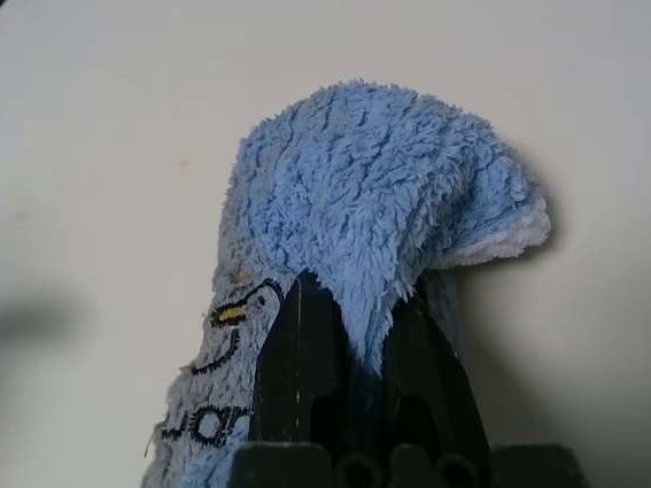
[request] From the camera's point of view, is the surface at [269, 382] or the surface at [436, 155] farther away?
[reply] the surface at [436, 155]
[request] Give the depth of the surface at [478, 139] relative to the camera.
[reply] about 10.9 centimetres
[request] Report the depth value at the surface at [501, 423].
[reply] about 11.6 centimetres
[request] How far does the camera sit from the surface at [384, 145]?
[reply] about 10.7 centimetres
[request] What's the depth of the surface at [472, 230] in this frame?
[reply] about 11.3 centimetres
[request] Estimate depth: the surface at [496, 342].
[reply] about 12.5 centimetres
